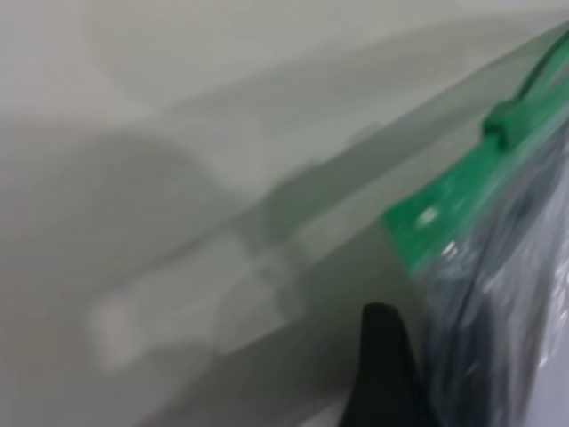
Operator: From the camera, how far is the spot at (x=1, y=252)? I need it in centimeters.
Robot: 10.1 cm
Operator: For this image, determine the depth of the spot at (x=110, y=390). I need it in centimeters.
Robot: 11.3 cm
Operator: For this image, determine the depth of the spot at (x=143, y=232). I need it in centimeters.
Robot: 11.9 cm
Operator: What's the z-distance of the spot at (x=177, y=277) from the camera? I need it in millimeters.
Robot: 123 mm
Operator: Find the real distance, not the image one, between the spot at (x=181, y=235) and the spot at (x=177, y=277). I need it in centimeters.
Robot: 1.0 cm
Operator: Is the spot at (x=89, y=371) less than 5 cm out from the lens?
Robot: Nope
